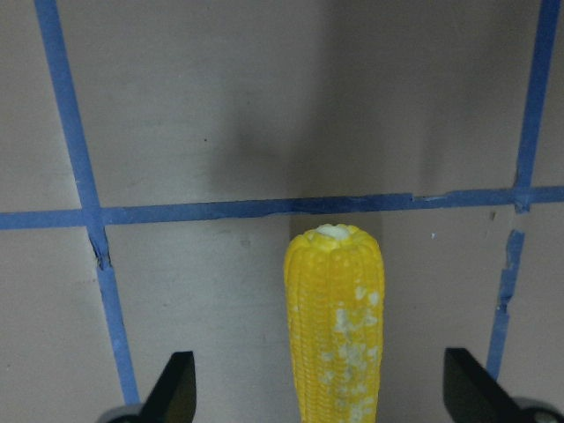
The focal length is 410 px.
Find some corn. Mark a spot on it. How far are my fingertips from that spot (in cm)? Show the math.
Where the fingertips would meet: pixel (316, 359), depth ≈ 16.0 cm
Corn: pixel (333, 266), depth ≈ 19.0 cm
Forward = object depth - fingertip depth = 19.0 - 16.0 = 3.0 cm
Right of the fingertips ≈ 1.0 cm
Down from the fingertips ≈ -3.3 cm
Total distance = √(forward² + right² + down²) = √(3.0² + 1.0² + (-3.3)²) = 4.6 cm
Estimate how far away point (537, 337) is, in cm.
26.4
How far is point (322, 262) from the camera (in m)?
0.191
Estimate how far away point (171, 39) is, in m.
0.191
